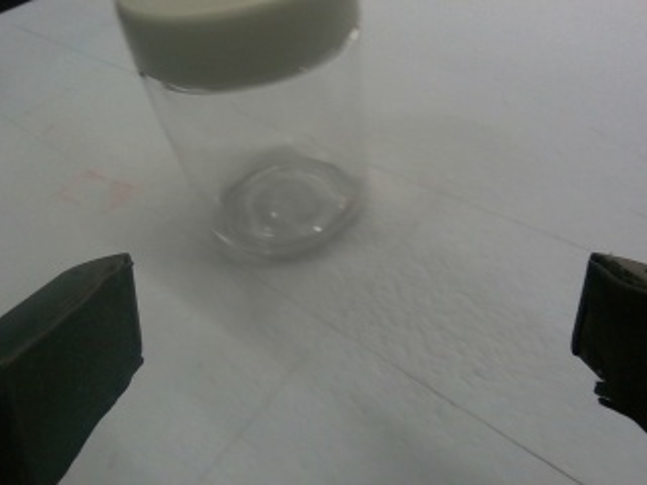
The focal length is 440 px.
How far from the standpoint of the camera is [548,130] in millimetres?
247

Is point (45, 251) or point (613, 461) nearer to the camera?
point (613, 461)

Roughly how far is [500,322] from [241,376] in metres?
0.104

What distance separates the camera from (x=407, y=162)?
9.53 inches

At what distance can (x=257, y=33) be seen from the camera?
0.413ft

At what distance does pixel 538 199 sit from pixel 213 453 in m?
0.182

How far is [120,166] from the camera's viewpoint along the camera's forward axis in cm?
27.0

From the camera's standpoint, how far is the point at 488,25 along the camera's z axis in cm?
33.5

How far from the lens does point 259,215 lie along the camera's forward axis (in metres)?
0.229

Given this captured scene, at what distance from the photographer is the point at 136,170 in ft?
0.871

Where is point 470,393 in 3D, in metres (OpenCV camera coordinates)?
(0.052, 0.054, 0.158)

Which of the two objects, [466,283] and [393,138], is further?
[393,138]

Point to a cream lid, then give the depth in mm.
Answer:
[235,31], 125 mm

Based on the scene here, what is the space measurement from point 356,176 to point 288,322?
0.094 m

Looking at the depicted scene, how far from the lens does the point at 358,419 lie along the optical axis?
156mm

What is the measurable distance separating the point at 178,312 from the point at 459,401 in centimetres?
12.1

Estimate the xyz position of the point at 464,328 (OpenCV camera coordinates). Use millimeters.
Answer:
(55, 34, 174)
